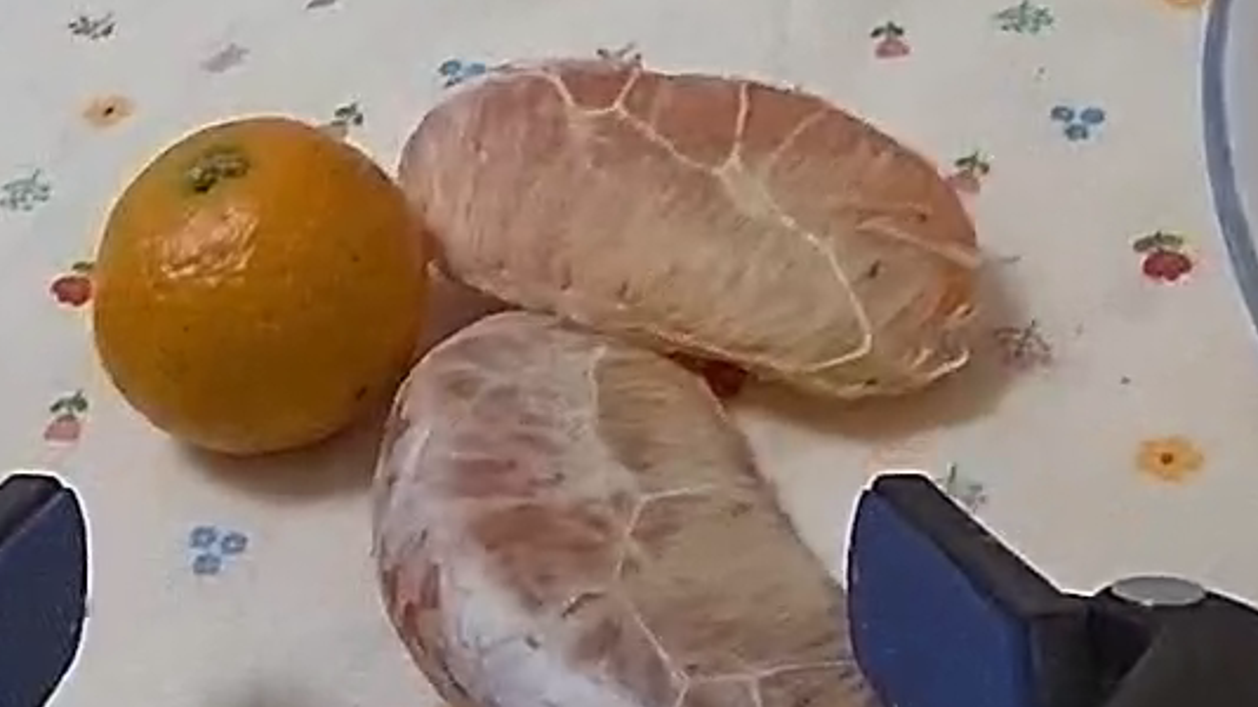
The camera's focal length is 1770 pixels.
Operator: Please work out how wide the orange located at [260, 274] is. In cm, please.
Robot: 3.8 centimeters
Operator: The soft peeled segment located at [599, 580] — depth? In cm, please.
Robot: 15.9 centimeters
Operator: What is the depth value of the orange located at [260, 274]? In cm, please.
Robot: 19.2 centimeters
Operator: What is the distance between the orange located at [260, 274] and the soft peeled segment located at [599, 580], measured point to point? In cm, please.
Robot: 5.4 centimeters
